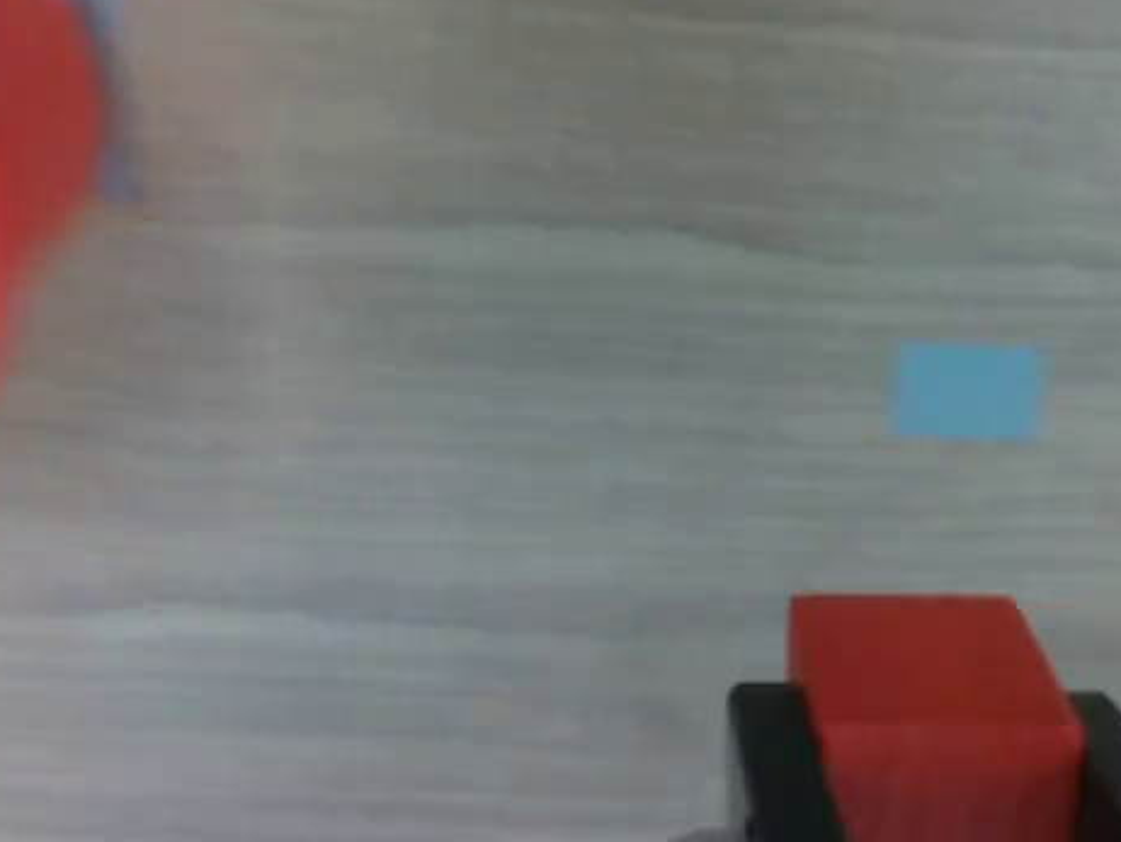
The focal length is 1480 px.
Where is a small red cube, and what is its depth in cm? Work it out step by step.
Position in the image: (949, 731)
Opposite edges: (814, 718), (1076, 718)
Size in the image = 1076 - 814 = 262 px
True size ≈ 2.5 cm
Distance from the camera = focal length × true size / size in the image = 1480 × 2.5 / 262 = 14.1 cm
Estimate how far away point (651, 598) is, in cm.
29.4
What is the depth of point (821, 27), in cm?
25.6
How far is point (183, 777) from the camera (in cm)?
30.5
